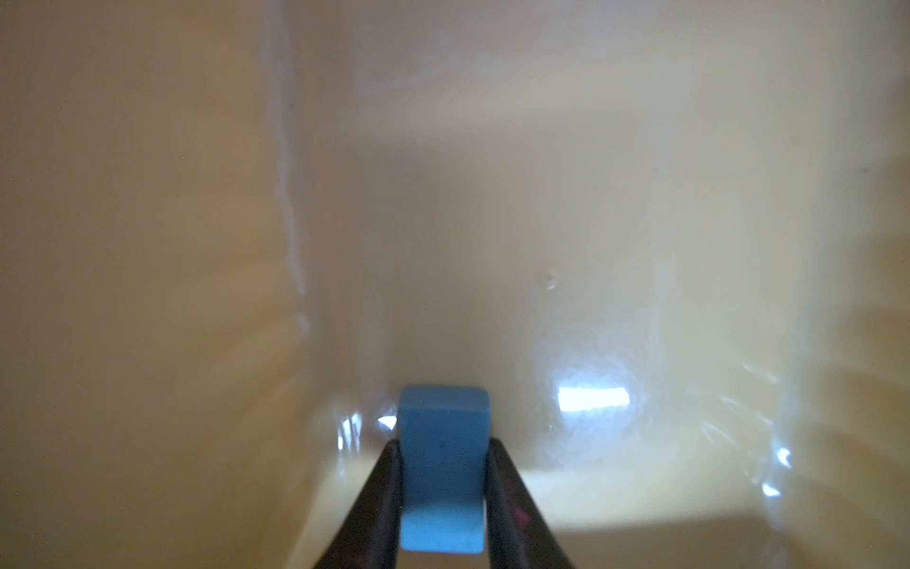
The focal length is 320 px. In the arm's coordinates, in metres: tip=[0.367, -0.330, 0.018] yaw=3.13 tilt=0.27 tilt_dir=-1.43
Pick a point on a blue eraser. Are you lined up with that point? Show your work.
Blue eraser: at (443, 416)
Going straight down, the gripper lands at: (446, 458)
Offset right in the picture ~ 0.000 m
Offset up in the picture ~ 0.018 m
Picture right, in the arm's axes = (cos(yaw), sin(yaw)) = (cos(3.13), sin(3.13)) = (-1.000, 0.012)
Picture up, in the arm's axes = (-sin(yaw), cos(yaw)) = (-0.012, -1.000)
Move = offset right * picture right + offset up * picture up = 0.000 * (-1.000, 0.012) + 0.018 * (-0.012, -1.000) = (0.000, -0.018) m
Goal = tip + move = (0.367, -0.330) + (0.000, -0.018) = (0.367, -0.348) m
Length of the move = sqrt(0.000**2 + (-0.018)**2) = 0.018 m
Lined up (within 0.02 m)? 0.018 < 0.02, so yes
